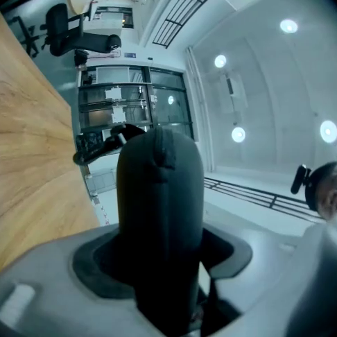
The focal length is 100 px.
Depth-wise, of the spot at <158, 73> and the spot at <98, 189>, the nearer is the spot at <98, 189>.
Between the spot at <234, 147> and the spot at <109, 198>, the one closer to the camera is the spot at <109, 198>.
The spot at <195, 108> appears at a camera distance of three hundred seventy-two centimetres.
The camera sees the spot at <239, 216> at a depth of one hundred twenty-three centimetres.
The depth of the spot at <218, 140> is three hundred eighty-three centimetres.
